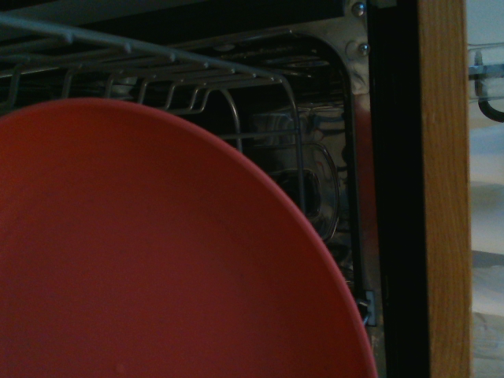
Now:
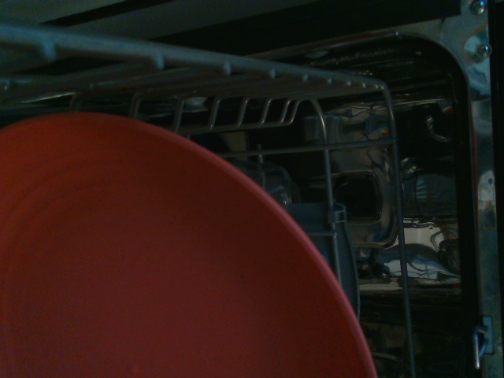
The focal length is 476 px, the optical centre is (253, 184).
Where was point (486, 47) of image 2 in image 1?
[365, 46]
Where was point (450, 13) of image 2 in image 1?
[335, 14]
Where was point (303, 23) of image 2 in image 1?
[211, 17]
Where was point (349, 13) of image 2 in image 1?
[250, 11]
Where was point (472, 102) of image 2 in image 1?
[354, 96]
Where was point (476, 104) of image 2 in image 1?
[357, 98]
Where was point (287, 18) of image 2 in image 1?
[197, 12]
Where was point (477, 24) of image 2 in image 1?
[357, 25]
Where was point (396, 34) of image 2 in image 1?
[290, 31]
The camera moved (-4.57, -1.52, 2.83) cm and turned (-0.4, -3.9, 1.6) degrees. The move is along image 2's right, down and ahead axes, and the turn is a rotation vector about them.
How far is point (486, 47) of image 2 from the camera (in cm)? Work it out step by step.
Match in image 1: (365, 46)
Lens distortion: small
Without the rotation = (365, 46) rotated by (0.4, 3.9, -1.6) degrees = (396, 36)
Parallax in x = 396 - 486 = -90 px
Pixels from centre = 396 - 253 = 143 px
Depth = (focal length * move right - pixels from centre * move ahead) / parallax = (476 * (-4.57) - 143 * 2.83) / (-90) = (-2175.32 - 404.69) / (-90) = -2580.01 / (-90) = 28.7 cm
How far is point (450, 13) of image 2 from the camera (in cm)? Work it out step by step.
Match in image 1: (335, 14)
Lens distortion: small
Without the rotation = (335, 14) rotated by (0.4, 3.9, -1.6) degrees = (364, 5)
Parallax in x = 364 - 450 = -86 px
Pixels from centre = 364 - 253 = 111 px
Depth = (focal length * move right - pixels from centre * move ahead) / parallax = (476 * (-4.57) - 111 * 2.83) / (-86) = (-2175.32 - 314.13) / (-86) = -2489.45 / (-86) = 28.9 cm
